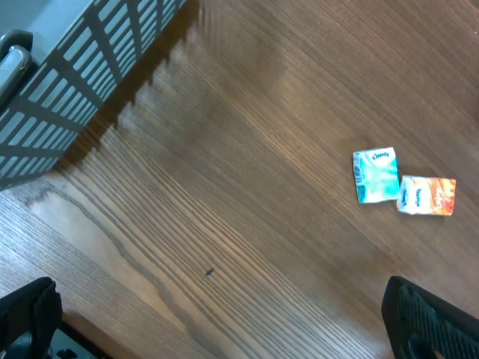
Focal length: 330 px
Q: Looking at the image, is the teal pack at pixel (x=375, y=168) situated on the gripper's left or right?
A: Right.
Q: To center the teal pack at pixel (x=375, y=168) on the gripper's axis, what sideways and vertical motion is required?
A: 0.208 m right / 0.105 m down.
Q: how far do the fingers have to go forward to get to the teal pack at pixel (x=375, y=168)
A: 0.331 m.
